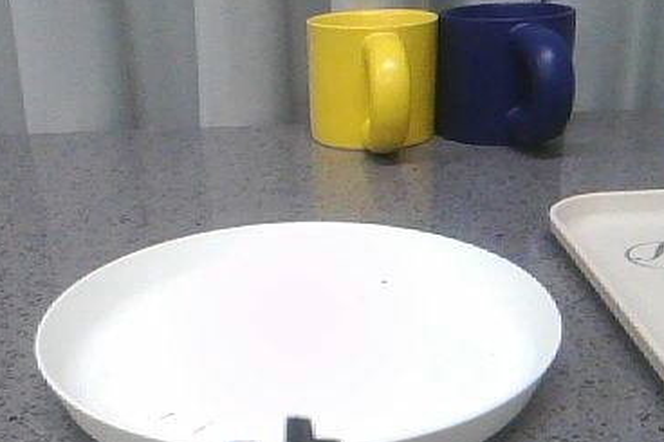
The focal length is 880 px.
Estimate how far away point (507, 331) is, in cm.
32.9
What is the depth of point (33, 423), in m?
0.297
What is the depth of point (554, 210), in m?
0.426
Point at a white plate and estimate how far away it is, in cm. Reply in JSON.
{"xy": [300, 338], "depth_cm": 34.4}
